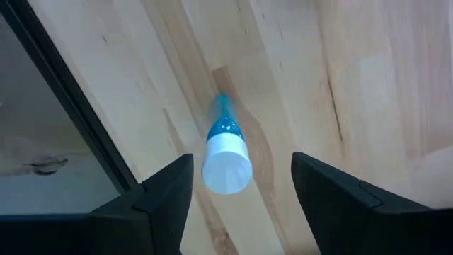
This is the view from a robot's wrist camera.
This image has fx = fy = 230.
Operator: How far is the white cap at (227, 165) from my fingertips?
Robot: 1.2 cm
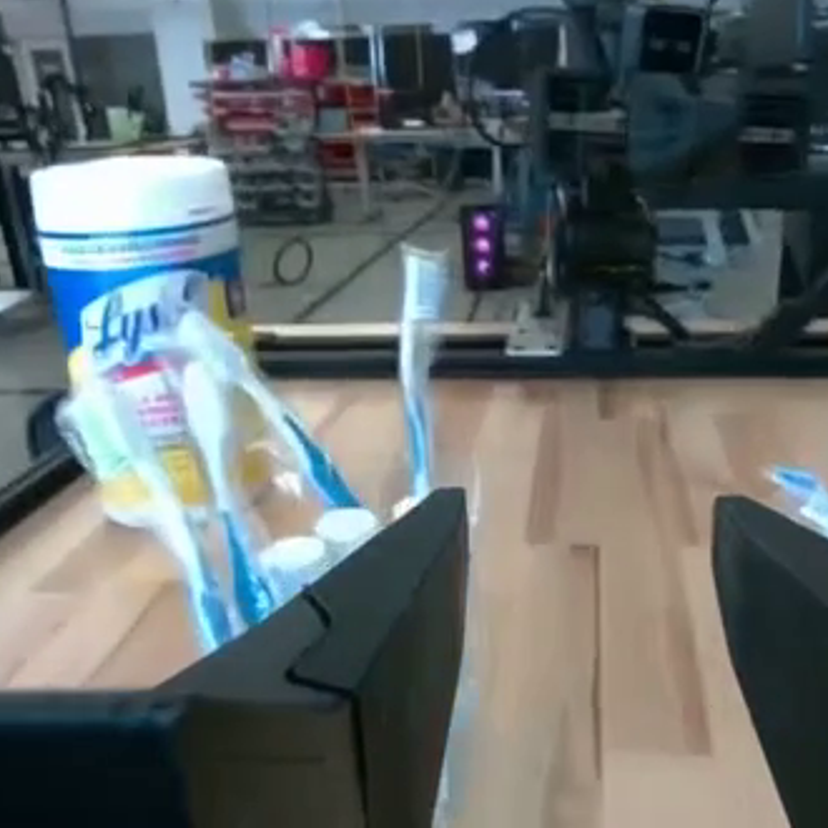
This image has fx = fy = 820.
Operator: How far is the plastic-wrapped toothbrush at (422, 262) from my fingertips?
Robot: 29.9 cm
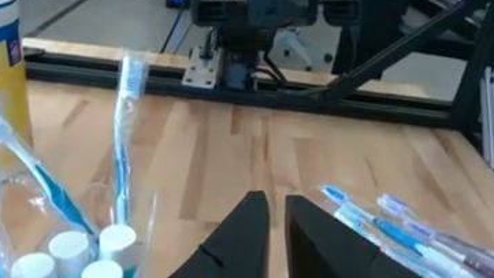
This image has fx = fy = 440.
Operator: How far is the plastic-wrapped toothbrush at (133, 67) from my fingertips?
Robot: 25.8 cm
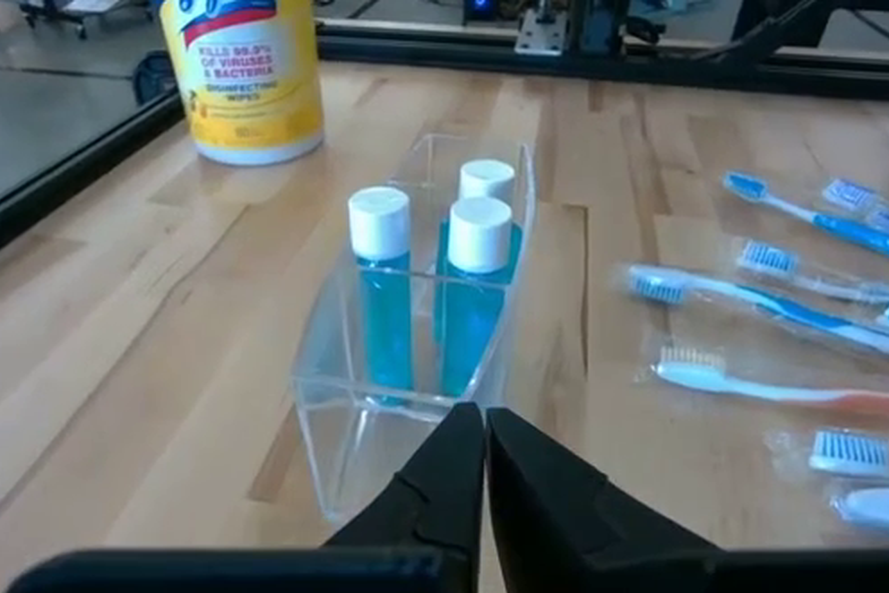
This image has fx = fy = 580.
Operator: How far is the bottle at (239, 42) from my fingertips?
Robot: 37.6 cm
